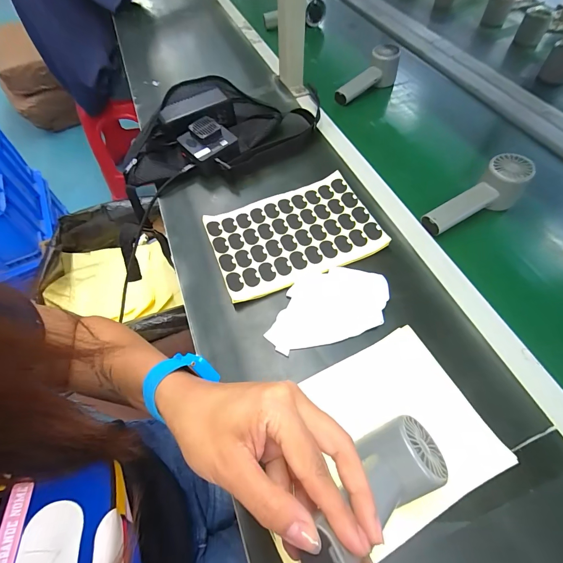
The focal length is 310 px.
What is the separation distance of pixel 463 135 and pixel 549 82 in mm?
168

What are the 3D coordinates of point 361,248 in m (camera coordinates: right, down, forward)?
(0.105, -0.043, 0.413)

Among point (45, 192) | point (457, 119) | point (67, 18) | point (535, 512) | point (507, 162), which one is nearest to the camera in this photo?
point (535, 512)

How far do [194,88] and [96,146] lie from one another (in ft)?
3.499

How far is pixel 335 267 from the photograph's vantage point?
0.402m

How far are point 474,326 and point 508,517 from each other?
6.82 inches

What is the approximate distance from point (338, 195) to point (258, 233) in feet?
0.441

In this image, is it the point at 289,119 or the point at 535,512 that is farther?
the point at 289,119

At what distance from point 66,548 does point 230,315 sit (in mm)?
243

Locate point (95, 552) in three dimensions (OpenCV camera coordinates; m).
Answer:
(-0.115, 0.168, 0.193)

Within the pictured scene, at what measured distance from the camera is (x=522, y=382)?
0.316 m

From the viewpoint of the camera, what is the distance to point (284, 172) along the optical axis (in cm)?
51.3

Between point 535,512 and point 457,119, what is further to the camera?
point 457,119

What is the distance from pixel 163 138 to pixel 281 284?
36.8 cm

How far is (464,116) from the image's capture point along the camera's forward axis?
715 mm

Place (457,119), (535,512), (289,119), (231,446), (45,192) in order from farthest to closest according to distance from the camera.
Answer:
(45,192)
(457,119)
(289,119)
(535,512)
(231,446)

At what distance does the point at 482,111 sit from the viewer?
688 mm

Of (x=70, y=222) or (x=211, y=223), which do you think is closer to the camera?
(x=211, y=223)

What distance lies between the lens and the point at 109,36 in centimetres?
98.3

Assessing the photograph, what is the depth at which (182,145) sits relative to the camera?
1.697 feet

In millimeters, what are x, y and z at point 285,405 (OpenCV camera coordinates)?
(2, 70, 177)

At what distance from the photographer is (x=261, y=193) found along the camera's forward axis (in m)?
0.490

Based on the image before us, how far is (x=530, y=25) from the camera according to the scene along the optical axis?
715 millimetres
